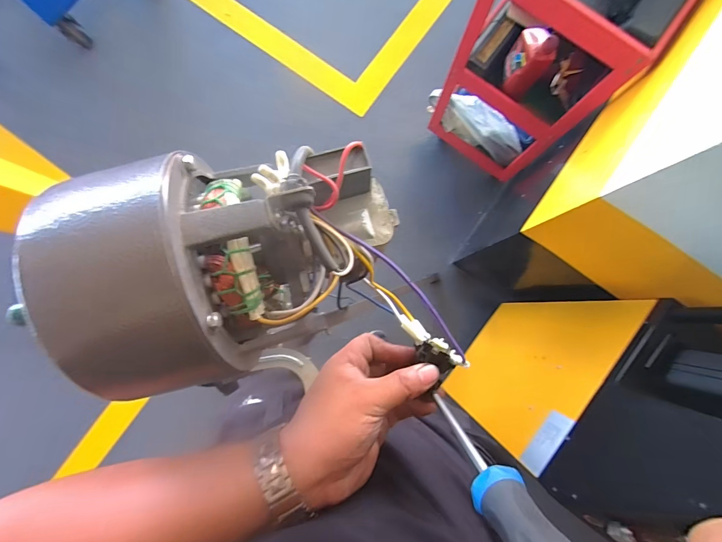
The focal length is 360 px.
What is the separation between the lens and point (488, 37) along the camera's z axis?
0.947 meters

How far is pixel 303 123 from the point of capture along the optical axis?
1585 millimetres

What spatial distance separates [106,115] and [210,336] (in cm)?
184.3

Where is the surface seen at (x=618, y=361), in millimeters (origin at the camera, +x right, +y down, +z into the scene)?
(417, 146, 578)

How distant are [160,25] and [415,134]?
3.712 feet

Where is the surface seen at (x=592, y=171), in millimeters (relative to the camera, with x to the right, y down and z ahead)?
(426, -183, 657)

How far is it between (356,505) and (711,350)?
1.940 ft

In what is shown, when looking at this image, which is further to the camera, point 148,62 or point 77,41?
point 148,62

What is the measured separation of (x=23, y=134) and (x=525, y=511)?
2.132 meters

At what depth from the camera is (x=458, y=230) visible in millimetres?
1341

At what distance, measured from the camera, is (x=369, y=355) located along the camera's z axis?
0.984 ft

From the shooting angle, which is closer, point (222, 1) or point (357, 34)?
point (222, 1)

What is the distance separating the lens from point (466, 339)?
1.337 metres

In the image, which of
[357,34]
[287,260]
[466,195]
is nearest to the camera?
[287,260]

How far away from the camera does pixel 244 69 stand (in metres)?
1.547

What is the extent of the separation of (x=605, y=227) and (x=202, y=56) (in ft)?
5.466

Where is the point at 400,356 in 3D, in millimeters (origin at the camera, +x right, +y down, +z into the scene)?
(33, 72, 300)

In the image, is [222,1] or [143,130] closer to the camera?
[222,1]

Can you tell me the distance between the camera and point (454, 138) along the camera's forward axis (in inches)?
48.49

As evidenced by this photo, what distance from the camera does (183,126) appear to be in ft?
5.463

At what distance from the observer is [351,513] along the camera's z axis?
0.243m

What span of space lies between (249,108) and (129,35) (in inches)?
19.67

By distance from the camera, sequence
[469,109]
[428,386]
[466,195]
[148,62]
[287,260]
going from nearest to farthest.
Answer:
[287,260], [428,386], [469,109], [466,195], [148,62]
